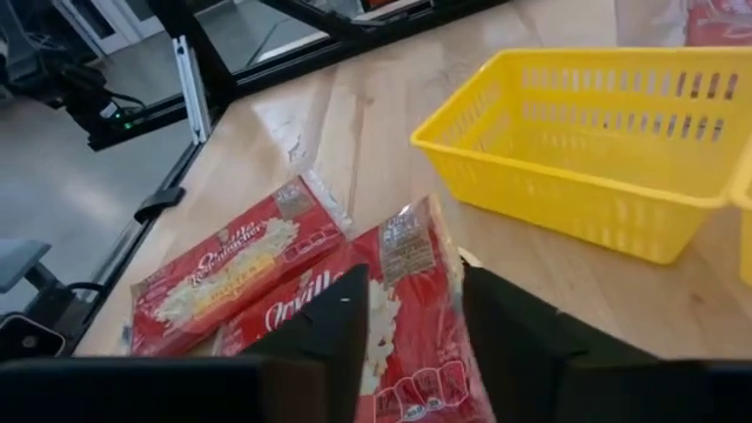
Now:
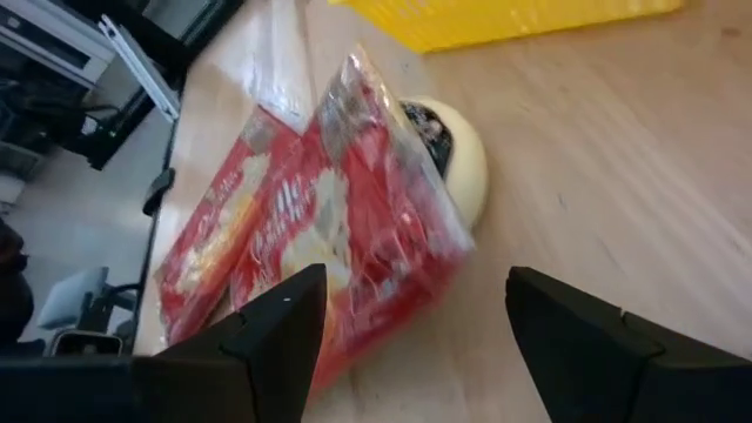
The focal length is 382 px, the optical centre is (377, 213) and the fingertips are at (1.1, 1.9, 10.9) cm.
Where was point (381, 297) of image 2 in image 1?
[405, 418]
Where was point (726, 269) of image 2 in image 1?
out of view
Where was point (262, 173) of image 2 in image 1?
[287, 240]
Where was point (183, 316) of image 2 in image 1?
[159, 345]
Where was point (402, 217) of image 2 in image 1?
[449, 363]
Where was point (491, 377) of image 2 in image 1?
out of view
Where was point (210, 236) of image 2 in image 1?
[213, 276]
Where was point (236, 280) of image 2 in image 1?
[230, 333]
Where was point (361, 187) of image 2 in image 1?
[412, 317]
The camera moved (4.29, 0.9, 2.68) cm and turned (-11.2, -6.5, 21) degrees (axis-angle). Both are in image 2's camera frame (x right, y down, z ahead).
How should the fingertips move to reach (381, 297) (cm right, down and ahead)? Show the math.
Match in image 1: (405, 418)
Lens distortion: small
With the camera's turn undone = (405, 418) rotated by (11.2, 6.5, -21) degrees = (500, 306)
Shift in x = 500 − 381 = 119 px
Pixels from centre = 500 − 377 = 123 px
Depth = (focal length × move right − pixels from centre × move ahead) ÷ shift = (382 × 4.29 − 123 × 2.68) ÷ 119 = (1638.78 − 329.64) ÷ 119 = 1309.14 ÷ 119 = 11.0 cm
Right of the camera = (x − centre x) × depth ÷ focal length = (381 − 377) × 11.0 ÷ 382 = 0.1 cm
Down from the camera = (y − centre y) × depth ÷ focal length = (297 − 213) × 11.0 ÷ 382 = 2.4 cm
From the fingertips = (right, down, depth) − fingertips = (0.1, 2.4, 11.0) − (1.1, 1.9, 10.9) = (-1.0, 0.5, 0.1) cm
Between the fingers? yes
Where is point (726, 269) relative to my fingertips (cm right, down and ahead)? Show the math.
Match in image 1: out of view, so can't triangulate
Depth ≈ 9.8 cm
Right of the camera ≈ 9.1 cm
Down from the camera ≈ 1.5 cm
From the fingertips = (right, down, depth) − fingertips = (9.1, 1.5, 9.8) − (1.1, 1.9, 10.9) = (8.0, -0.4, -1.1) cm
Between the fingers? no
